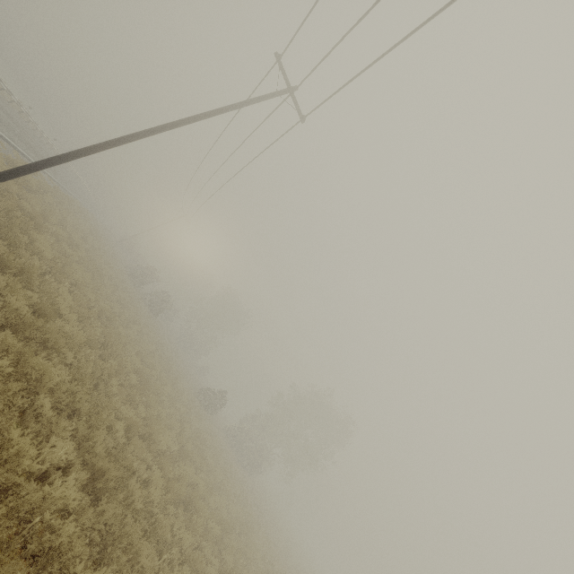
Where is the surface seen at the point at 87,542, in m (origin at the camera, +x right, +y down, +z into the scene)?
(-3.22, 4.11, 4.62)

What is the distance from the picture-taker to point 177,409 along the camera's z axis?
1592 cm

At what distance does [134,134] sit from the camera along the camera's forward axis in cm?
1038

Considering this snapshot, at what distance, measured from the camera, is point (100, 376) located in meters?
8.91

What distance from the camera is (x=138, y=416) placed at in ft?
32.8

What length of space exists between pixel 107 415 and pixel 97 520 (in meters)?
2.64

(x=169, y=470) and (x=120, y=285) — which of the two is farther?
(x=120, y=285)

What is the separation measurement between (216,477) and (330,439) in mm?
27317

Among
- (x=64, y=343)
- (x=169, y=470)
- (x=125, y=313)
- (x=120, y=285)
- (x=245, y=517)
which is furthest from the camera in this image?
(x=120, y=285)

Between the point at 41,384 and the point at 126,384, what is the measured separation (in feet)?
18.0

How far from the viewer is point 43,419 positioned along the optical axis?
17.1ft

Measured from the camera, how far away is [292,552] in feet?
87.5

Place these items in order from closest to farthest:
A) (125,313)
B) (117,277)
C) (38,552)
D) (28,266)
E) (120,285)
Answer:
(38,552), (28,266), (125,313), (120,285), (117,277)

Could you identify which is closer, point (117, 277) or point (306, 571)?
point (117, 277)

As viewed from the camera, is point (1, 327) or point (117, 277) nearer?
point (1, 327)

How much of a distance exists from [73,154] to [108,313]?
22.7 ft

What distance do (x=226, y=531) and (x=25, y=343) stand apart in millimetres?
10636

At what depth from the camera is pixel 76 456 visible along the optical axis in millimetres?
5395
